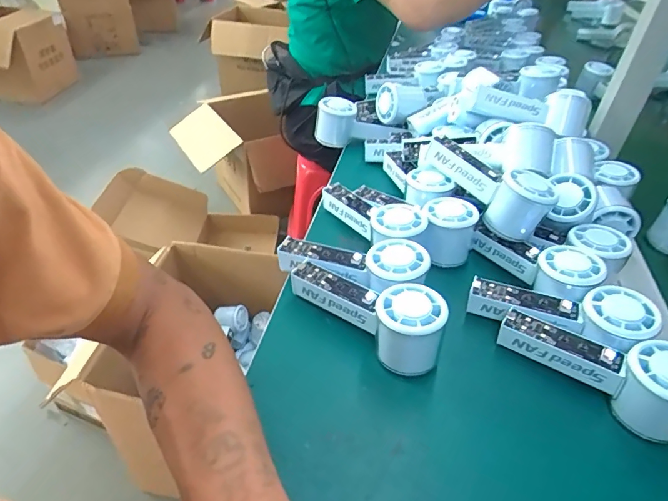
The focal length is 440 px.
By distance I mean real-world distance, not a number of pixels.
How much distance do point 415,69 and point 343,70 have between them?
10.28 inches

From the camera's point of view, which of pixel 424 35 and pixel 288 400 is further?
pixel 424 35

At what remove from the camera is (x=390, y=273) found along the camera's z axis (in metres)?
0.391

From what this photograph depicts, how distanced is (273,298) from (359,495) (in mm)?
698

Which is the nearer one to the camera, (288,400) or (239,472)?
(239,472)

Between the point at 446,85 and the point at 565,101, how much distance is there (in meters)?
0.274

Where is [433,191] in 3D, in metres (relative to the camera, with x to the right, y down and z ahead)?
(0.114, -0.068, 0.508)

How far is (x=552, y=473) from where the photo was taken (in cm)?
33.1

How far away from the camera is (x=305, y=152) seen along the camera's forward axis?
1.240 metres

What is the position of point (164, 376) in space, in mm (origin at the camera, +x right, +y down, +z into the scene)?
(-122, 91, 318)

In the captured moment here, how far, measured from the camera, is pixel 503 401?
372 mm

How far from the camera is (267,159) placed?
1.460m

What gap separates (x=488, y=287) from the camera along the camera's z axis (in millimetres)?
423

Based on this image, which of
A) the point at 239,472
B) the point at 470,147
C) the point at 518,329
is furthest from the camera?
the point at 470,147

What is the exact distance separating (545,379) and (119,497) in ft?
3.496

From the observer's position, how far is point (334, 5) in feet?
3.290

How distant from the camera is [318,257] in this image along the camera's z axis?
44.2cm

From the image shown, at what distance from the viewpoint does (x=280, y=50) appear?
1216 mm

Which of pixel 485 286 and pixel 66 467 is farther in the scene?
pixel 66 467

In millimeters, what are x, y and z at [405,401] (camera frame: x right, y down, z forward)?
(60, 126, 367)

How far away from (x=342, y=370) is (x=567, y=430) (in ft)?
0.611

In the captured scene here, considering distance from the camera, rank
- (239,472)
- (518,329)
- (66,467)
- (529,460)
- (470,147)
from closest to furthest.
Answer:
(239,472)
(529,460)
(518,329)
(470,147)
(66,467)

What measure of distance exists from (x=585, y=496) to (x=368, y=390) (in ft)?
0.562
